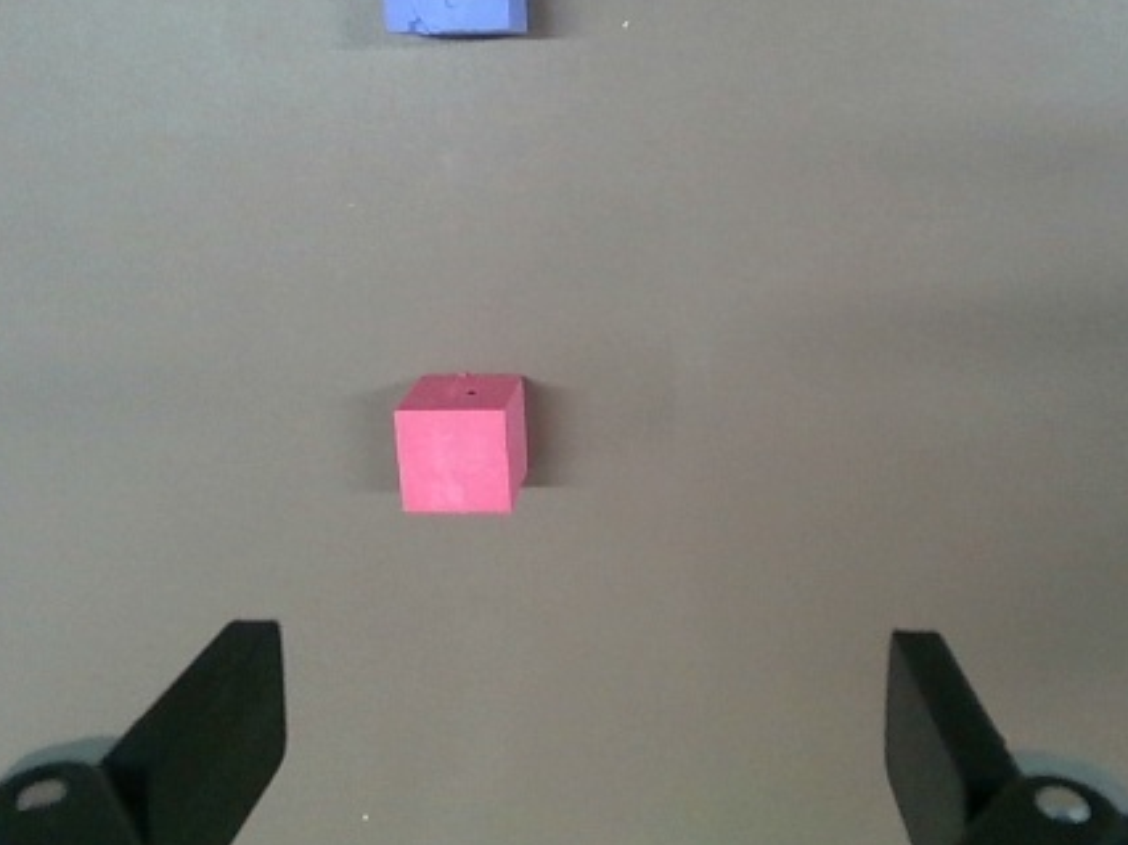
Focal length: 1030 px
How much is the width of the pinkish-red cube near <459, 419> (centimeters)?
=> 6.8 cm
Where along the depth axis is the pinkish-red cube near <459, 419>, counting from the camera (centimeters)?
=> 54.1 cm
